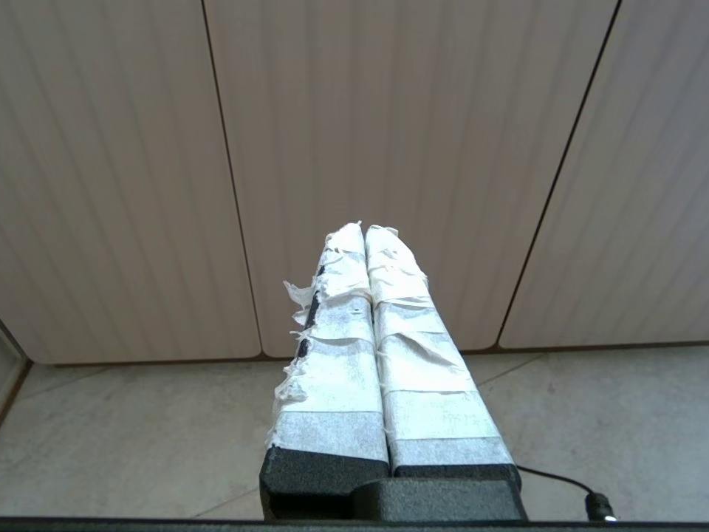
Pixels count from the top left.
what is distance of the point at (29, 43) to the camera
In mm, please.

470

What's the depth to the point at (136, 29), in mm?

471

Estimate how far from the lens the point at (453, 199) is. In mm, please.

653

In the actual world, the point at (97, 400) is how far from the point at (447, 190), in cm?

70.6

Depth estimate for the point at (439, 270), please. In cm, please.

74.5

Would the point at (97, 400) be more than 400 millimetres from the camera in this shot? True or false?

True

